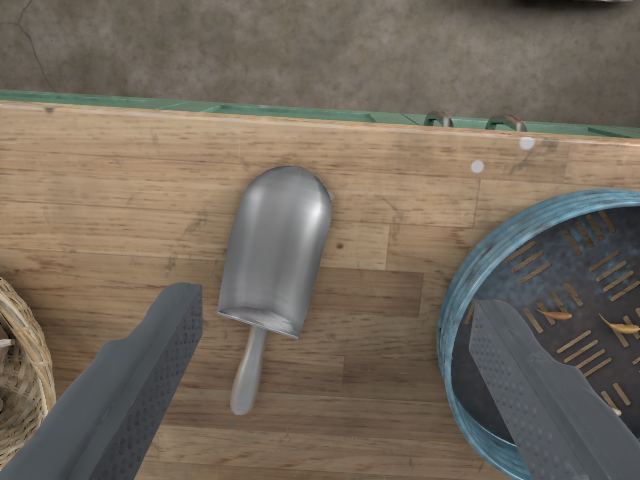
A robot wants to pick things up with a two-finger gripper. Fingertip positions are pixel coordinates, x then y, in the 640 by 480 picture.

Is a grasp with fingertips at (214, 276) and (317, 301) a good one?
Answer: Yes

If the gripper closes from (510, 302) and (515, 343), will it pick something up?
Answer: No

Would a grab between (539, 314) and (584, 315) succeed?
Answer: No

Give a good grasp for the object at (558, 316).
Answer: [[559, 291], [565, 333]]

